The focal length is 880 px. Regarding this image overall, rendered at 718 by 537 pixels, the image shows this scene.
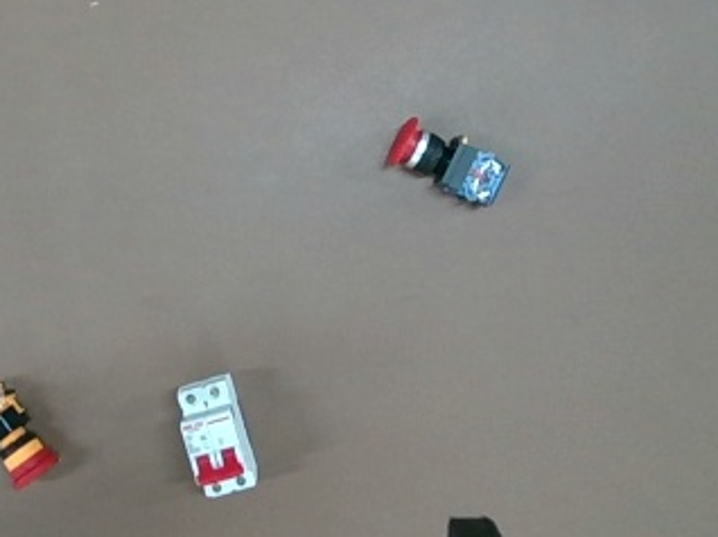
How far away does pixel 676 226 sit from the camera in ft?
2.175

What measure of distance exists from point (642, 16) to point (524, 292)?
21.7 centimetres

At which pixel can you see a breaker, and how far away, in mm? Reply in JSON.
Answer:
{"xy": [217, 438], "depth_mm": 582}

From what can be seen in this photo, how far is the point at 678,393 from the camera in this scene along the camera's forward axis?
2.200 feet

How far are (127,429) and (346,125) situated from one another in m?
0.277

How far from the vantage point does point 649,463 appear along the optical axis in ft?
2.205

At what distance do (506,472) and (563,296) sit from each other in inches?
5.31

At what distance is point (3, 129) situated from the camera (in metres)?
0.619

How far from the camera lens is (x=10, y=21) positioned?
2.016 ft

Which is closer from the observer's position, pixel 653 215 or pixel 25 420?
pixel 25 420

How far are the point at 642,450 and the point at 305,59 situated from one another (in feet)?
1.231

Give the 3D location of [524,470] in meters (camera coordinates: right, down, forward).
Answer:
(0.119, 0.146, 0.665)

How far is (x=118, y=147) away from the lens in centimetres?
62.7

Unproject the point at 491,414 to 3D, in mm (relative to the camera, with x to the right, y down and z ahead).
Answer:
(94, 105, 661)

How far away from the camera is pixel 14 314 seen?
0.628 m

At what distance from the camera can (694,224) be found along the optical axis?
26.14 inches
